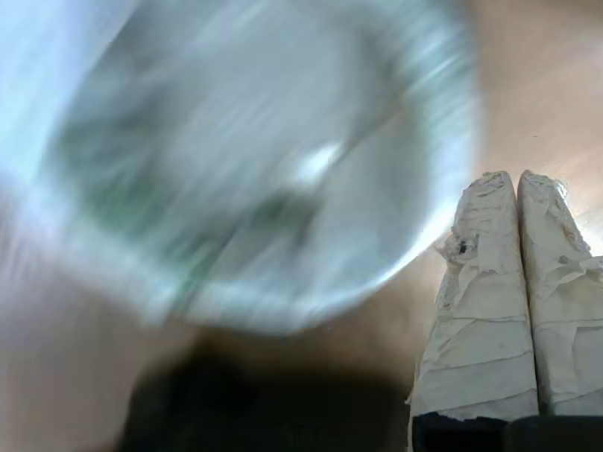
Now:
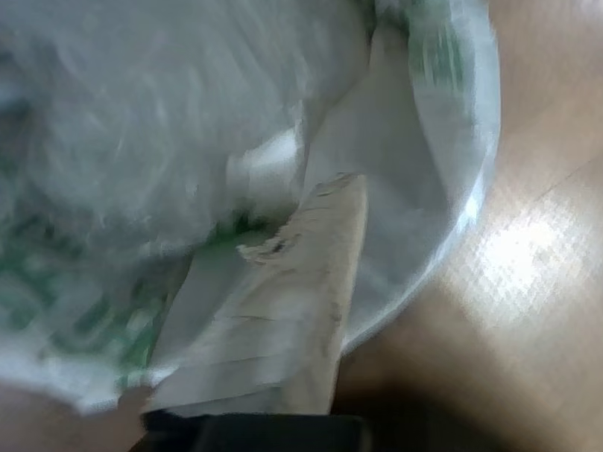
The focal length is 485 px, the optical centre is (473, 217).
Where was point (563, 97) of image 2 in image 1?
[571, 152]
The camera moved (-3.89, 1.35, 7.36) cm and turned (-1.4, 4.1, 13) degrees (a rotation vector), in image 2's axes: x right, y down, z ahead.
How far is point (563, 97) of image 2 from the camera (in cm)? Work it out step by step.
In image 1: (571, 152)
Lens distortion: small
With the camera's turn undone = (571, 152) rotated by (1.4, -4.1, -13) degrees = (518, 124)
Disparity in x = 518 - 563 = -45 px
Pixels from centre = 518 - 473 = 45 px
Depth = (focal length * move right - pixels from centre * move ahead) / disparity = (485 * (-3.89) - 45 * 7.36) / (-45) = (-1886.65 - 331.2) / (-45) = -2217.85 / (-45) = 49.3 cm
